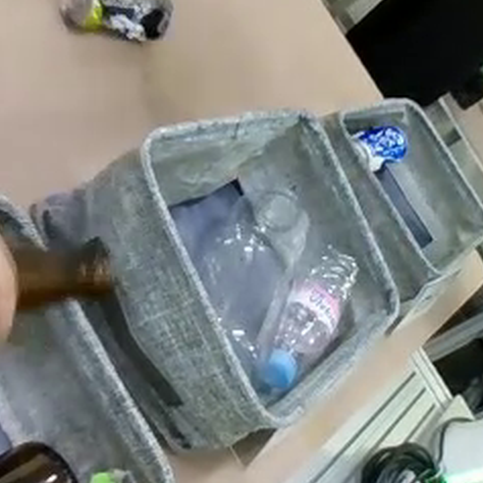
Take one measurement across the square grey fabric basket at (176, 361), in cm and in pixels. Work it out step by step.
Physical size ≈ 22.6 cm
Edge pixels: (155, 131), (309, 407)
Apparent size = √((309 - 155)² + (407 - 131)²) = 316 px
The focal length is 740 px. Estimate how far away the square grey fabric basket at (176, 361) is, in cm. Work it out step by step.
Distance = focal length × physical size / apparent size = 740 × 22.6 / 316 = 52.9 cm
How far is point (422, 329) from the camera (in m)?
0.92
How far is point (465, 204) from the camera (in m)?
1.04
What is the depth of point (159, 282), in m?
0.47
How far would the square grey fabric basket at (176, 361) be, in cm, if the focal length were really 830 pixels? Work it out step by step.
Distance = focal length × physical size / apparent size = 830 × 22.6 / 316 = 59.4 cm
